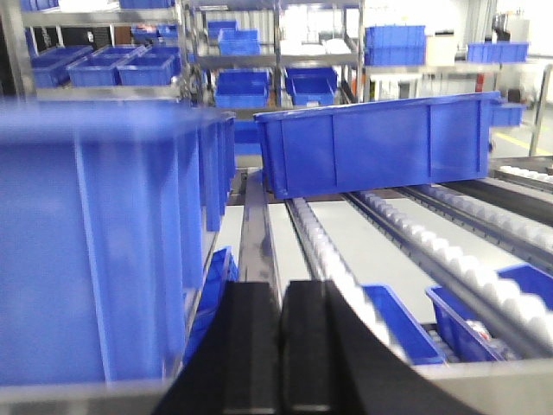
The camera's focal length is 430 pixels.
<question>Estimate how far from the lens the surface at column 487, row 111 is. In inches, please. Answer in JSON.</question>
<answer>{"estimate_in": 32.3}</answer>
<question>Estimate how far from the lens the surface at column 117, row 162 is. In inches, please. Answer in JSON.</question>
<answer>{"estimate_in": 8.0}</answer>
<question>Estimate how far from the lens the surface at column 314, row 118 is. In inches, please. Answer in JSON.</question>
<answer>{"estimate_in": 31.4}</answer>
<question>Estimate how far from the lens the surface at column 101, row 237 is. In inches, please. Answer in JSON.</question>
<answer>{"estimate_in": 8.3}</answer>
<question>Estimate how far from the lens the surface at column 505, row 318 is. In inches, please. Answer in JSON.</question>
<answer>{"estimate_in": 14.8}</answer>
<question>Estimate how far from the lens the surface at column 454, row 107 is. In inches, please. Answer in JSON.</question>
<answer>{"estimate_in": 32.0}</answer>
